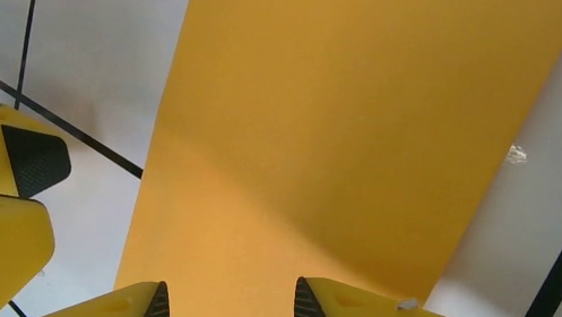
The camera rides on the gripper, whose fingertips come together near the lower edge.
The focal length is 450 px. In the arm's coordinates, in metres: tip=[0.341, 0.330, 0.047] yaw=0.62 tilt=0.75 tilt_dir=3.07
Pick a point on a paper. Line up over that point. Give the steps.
Paper: pixel (347, 88)
Where the gripper would land: (307, 262)
Offset right in the image ≈ 0.013 m
Offset up in the image ≈ 0.046 m
Image right, in the arm's axes = (cos(yaw), sin(yaw)) = (cos(0.62), sin(0.62)) = (0.814, 0.581)
Image up, in the arm's axes = (-sin(yaw), cos(yaw)) = (-0.581, 0.814)
Move = offset right * image right + offset up * image up = 0.013 * (0.814, 0.581) + 0.046 * (-0.581, 0.814) = (-0.016, 0.045) m
Goal = tip + move = (0.341, 0.330) + (-0.016, 0.045) = (0.325, 0.375) m
Length of the move = sqrt((-0.016)^2 + 0.045^2) = 0.048 m
Lined up before the move (within 0.02 m)? 0.048 >= 0.02, so no
